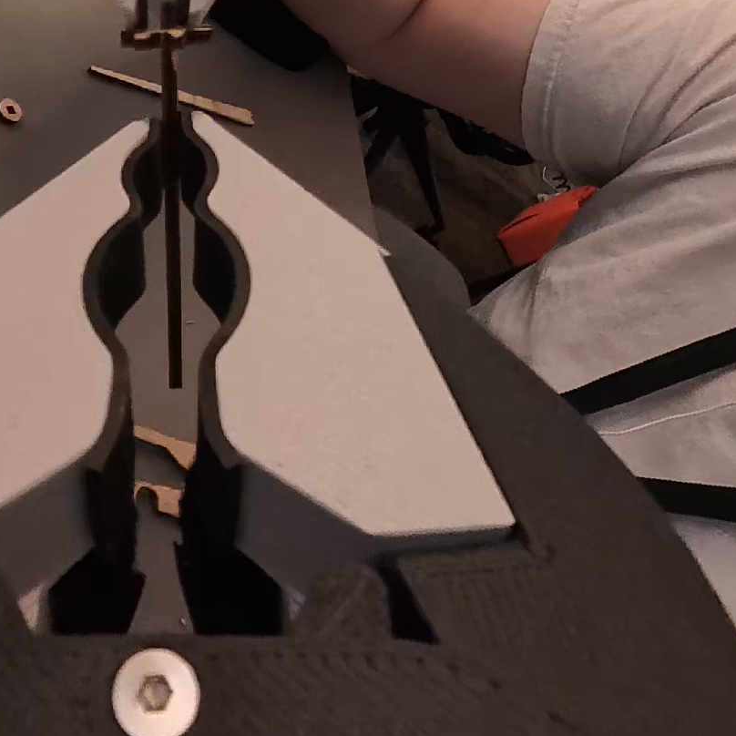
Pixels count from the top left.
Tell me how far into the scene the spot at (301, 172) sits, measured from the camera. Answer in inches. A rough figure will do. 15
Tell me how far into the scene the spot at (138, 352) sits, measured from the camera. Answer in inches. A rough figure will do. 10
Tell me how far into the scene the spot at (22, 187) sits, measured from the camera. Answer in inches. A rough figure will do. 9
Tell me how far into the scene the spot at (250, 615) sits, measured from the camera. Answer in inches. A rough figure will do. 10
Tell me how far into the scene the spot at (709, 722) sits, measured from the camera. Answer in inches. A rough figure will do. 3
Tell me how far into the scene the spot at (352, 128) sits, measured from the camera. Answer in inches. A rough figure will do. 18
